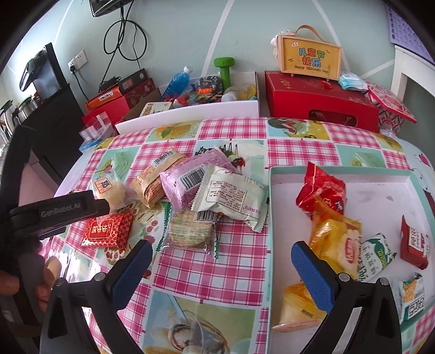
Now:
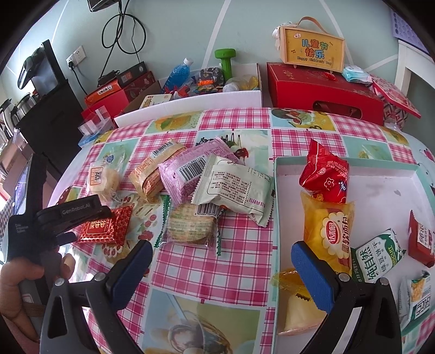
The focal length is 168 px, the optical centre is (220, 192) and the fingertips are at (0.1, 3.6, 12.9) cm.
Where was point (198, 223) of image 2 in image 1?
[197, 228]
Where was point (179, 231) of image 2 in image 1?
[180, 235]
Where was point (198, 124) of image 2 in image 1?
[197, 133]
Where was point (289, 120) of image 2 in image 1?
[285, 130]
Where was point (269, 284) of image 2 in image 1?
[264, 285]
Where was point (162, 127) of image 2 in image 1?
[163, 135]
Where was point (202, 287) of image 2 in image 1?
[201, 288]
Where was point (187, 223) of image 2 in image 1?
[187, 229]
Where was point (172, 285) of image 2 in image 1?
[173, 286]
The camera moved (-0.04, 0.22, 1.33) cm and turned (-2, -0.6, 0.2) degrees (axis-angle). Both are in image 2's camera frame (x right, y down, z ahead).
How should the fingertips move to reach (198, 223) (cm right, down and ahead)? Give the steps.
In image 1: (197, 228)
Lens distortion: small
Corrected for the turn = (197, 228) rotated by (2, 0.6, -0.2) degrees = (199, 222)
Parallax in x = 199 − 198 = 1 px, too small to triangulate
Depth by eye ≈ 17.0 cm
Right of the camera = (x − centre x) × depth ÷ focal length = (198 − 220) × 17.0 ÷ 168 = -2.2 cm
Down from the camera = (y − centre y) × depth ÷ focal length = (223 − 192) × 17.0 ÷ 168 = 3.1 cm
Offset = (right, down, depth) − fingertips = (-2.2, 3.1, 17.0) − (0.1, 3.6, 12.9) = (-2.3, -0.5, 4.1) cm
Is that point where the fingertips would close? no
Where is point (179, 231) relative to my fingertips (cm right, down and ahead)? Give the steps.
In image 1: (180, 235)
Lens distortion: small
Corrected for the turn = (180, 235) rotated by (2, 0.6, -0.2) degrees = (182, 229)
Parallax in x = 182 − 179 = 3 px, too small to triangulate
Depth by eye ≈ 16.7 cm
Right of the camera ≈ -4.2 cm
Down from the camera ≈ 4.0 cm
Offset = (right, down, depth) − fingertips = (-4.2, 4.0, 16.7) − (0.1, 3.6, 12.9) = (-4.3, 0.4, 3.8) cm
Is that point where the fingertips would close? no
